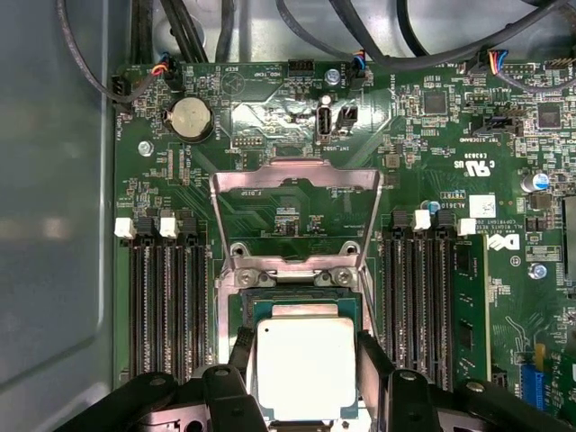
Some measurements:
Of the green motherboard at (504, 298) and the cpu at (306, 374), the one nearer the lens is the cpu.
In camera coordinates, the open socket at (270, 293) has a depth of 16.2 cm.
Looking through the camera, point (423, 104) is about 18.2 cm away.
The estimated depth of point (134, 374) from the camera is 17.6 cm.
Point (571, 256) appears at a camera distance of 17.5 cm.
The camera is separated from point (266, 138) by 18.2 cm.
